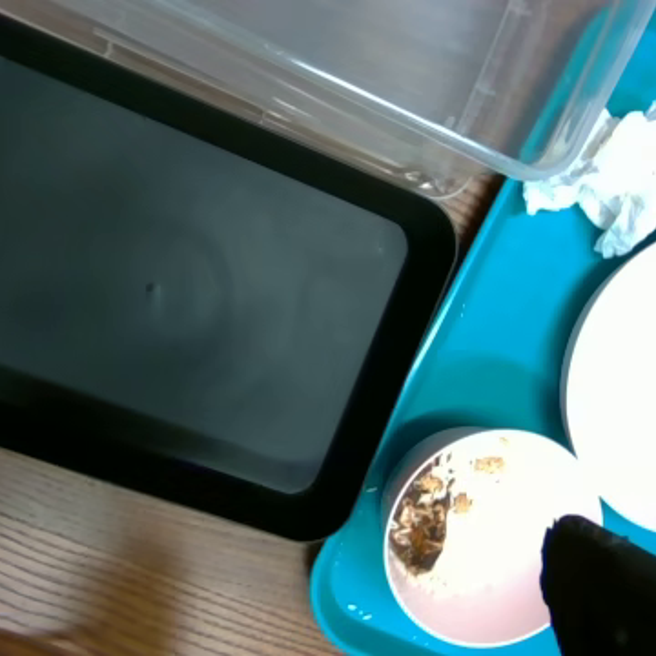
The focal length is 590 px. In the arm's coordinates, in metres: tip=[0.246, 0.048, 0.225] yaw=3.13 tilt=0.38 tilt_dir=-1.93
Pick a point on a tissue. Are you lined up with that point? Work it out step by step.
Tissue: at (616, 175)
Where the gripper would land: (206, 349)
Gap right in the image ≈ 0.216 m
Gap up in the image ≈ 0.096 m
Image right, in the arm's axes = (cos(yaw), sin(yaw)) = (cos(3.13), sin(3.13)) = (-1.000, 0.012)
Image up, in the arm's axes = (-sin(yaw), cos(yaw)) = (-0.012, -1.000)
Move = gap right * image right + gap up * image up = 0.216 * (-1.000, 0.012) + 0.096 * (-0.012, -1.000) = (-0.217, -0.093) m
Goal = tip + move = (0.246, 0.048) + (-0.217, -0.093) = (0.029, -0.045) m
Distance to move = sqrt((-0.217)^2 + (-0.093)^2) = 0.236 m
Lined up (within 0.02 m)? 0.236 >= 0.02, so no
